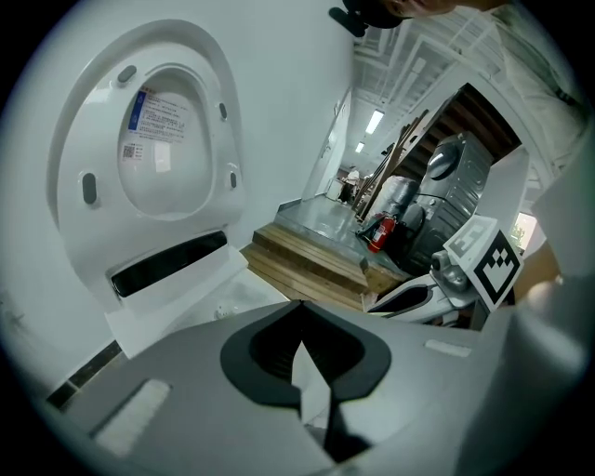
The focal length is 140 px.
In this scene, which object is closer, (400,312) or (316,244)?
(400,312)

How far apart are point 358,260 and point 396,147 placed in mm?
2522

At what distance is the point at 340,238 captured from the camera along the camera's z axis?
4.667ft

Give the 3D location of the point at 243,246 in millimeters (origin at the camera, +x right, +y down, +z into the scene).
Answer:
(-423, 86, 1012)

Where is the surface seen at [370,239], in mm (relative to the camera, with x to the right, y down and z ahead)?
(806, 45, 1493)

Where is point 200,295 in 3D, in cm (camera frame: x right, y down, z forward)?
(-23.4, 14.2, 27.7)

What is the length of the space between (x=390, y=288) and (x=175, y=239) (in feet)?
4.815

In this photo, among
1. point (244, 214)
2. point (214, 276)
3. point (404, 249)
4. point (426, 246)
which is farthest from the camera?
point (404, 249)

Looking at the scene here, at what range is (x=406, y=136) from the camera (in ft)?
6.142

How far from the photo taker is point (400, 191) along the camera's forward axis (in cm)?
167.3

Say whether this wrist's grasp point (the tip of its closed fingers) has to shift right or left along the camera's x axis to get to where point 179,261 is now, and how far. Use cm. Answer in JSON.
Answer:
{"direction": "left", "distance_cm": 25.9}

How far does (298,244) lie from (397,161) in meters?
2.623

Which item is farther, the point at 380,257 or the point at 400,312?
the point at 380,257

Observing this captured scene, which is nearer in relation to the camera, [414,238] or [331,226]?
[414,238]

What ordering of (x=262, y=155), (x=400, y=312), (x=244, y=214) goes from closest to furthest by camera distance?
(x=400, y=312), (x=262, y=155), (x=244, y=214)

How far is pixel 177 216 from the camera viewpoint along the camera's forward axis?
0.693 ft

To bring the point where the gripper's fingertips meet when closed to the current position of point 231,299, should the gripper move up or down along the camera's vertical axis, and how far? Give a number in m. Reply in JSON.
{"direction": "down", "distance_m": 0.161}

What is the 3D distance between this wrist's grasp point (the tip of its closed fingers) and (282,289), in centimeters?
76.9

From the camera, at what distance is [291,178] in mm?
1309

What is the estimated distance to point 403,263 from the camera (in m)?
1.232

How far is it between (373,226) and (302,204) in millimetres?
1079

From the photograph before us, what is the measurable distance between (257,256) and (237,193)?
2.365 feet

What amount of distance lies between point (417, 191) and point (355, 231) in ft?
3.236

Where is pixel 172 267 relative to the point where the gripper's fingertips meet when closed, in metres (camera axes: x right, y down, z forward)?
(-0.264, 0.011, 0.113)

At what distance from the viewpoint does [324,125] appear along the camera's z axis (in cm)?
136.3

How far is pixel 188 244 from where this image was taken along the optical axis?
272mm

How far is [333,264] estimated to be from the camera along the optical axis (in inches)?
43.06
